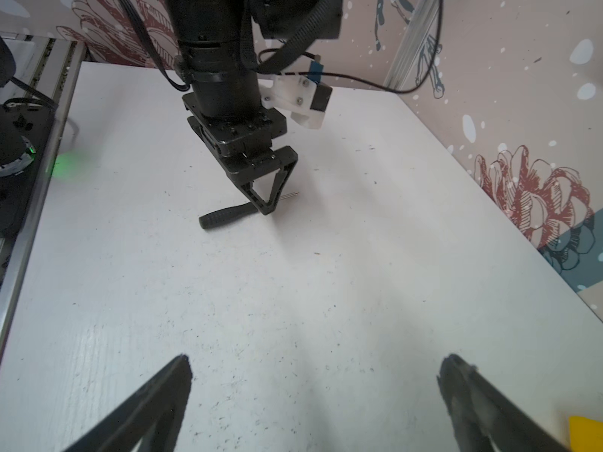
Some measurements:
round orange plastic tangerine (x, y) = No round orange plastic tangerine visible
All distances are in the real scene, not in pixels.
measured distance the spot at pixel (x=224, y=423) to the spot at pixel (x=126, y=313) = 129 millimetres
